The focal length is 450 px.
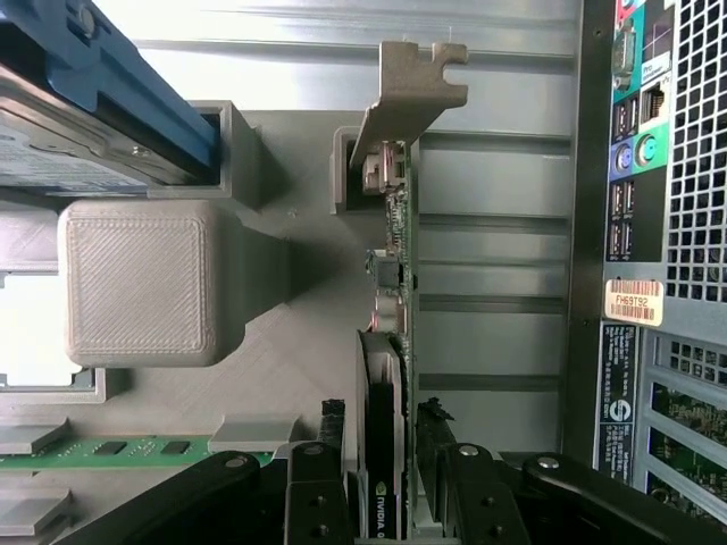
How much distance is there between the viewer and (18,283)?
196mm

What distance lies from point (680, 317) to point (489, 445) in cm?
10.9

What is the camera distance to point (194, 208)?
7.5 centimetres

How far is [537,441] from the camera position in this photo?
0.738 feet

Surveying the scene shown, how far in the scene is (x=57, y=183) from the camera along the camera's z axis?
0.560 ft

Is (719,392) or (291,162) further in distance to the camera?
(291,162)

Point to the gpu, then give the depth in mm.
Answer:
(392, 284), 143 mm

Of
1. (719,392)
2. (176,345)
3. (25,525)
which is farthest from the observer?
(25,525)

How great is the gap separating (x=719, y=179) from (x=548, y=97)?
9.8cm

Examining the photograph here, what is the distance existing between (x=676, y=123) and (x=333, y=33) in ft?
0.504

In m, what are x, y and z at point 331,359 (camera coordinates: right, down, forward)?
(-0.015, 0.040, 0.218)

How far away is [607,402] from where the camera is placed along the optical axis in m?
0.208

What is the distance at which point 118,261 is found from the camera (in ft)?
0.242

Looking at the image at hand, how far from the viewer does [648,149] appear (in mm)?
177

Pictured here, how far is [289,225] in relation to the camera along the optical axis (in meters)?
0.215

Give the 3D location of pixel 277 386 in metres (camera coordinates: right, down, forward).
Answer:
(-0.041, 0.053, 0.218)

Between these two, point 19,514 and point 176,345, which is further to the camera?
point 19,514

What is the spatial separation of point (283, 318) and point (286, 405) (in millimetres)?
43
